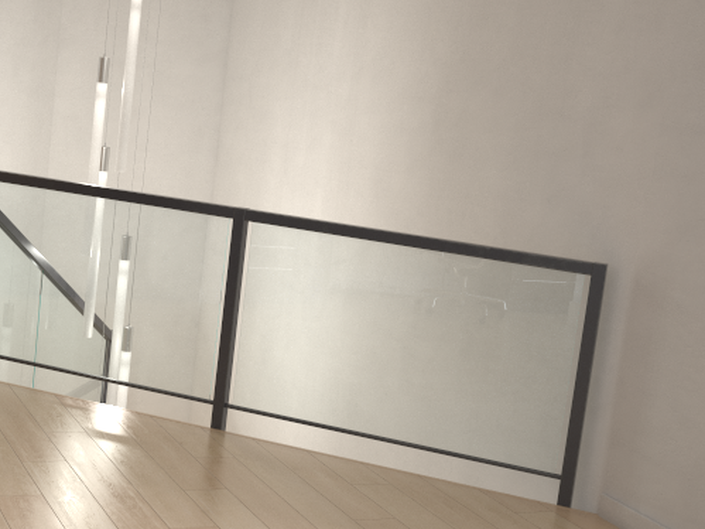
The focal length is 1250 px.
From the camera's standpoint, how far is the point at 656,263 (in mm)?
4879

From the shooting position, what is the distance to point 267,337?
5.52 metres

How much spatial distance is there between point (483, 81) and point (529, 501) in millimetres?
2020

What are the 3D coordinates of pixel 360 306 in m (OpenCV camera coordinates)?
(0.03, 0.18, 5.37)

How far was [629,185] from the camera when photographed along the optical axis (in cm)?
504

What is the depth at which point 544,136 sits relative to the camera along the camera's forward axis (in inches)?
218

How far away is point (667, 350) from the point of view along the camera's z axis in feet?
15.8

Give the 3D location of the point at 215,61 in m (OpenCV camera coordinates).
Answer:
(-0.99, -1.46, 8.96)

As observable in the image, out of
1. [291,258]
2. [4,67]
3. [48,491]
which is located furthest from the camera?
[4,67]

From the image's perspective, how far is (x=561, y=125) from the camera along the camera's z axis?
545 cm

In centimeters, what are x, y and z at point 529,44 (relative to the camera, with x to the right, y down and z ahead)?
(79, -99, 568)

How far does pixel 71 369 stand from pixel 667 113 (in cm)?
292

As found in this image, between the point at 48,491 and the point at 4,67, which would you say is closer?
the point at 48,491

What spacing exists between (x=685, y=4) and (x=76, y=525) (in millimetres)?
2936

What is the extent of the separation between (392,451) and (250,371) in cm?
135

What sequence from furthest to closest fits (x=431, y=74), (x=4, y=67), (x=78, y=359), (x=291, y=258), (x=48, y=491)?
1. (x=4, y=67)
2. (x=431, y=74)
3. (x=78, y=359)
4. (x=291, y=258)
5. (x=48, y=491)

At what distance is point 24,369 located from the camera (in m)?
6.88

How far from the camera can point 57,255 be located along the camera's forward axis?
19.1ft

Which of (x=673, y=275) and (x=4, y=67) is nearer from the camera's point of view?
(x=673, y=275)

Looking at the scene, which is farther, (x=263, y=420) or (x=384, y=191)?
(x=263, y=420)

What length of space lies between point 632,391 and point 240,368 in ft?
5.58

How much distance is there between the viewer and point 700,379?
15.2ft

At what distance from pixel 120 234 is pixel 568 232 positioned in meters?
2.00
